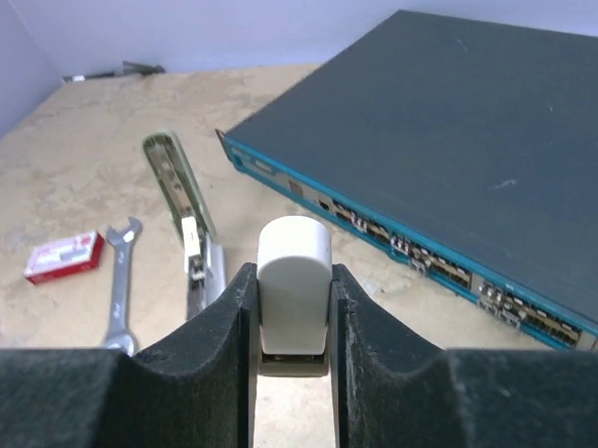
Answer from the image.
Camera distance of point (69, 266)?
40.8 centimetres
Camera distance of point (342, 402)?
9.1 centimetres
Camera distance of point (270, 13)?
59.7 centimetres
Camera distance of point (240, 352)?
8.8 centimetres
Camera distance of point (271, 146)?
40.8 centimetres
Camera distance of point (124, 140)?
57.1 centimetres
